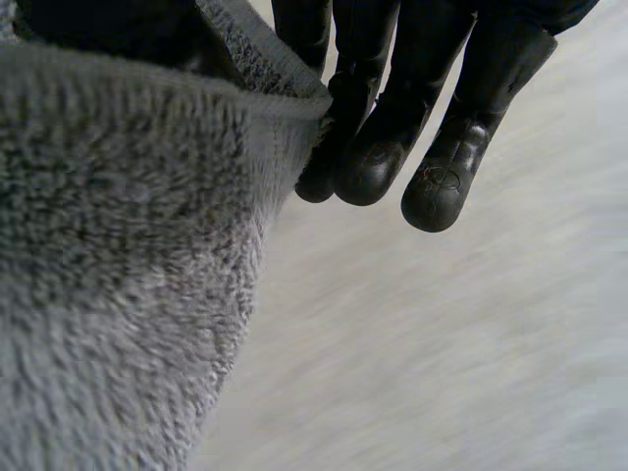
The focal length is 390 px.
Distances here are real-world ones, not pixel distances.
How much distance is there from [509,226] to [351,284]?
246mm

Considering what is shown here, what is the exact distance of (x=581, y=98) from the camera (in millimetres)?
575

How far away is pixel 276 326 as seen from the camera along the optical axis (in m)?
0.533

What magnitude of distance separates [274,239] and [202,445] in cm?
29.4

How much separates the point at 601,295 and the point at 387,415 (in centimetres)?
35.6

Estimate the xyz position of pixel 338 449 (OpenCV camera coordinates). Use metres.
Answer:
(0.037, 0.296, 0.523)

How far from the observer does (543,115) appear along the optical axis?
22.47 inches

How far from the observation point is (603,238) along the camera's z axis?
563mm

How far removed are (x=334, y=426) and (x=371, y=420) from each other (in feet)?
0.170

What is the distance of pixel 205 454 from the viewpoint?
1.691ft

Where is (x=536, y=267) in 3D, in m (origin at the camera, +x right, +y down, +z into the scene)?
(0.327, 0.051, 0.556)

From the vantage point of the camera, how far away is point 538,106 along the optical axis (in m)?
0.571

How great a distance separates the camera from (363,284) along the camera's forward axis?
543 millimetres

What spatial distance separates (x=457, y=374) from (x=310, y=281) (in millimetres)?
245

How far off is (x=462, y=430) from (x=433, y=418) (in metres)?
0.045

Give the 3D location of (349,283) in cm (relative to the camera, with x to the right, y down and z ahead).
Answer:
(5.5, 7.1, 54.2)

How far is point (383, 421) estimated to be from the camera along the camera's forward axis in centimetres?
52.9

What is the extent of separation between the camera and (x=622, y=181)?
570mm
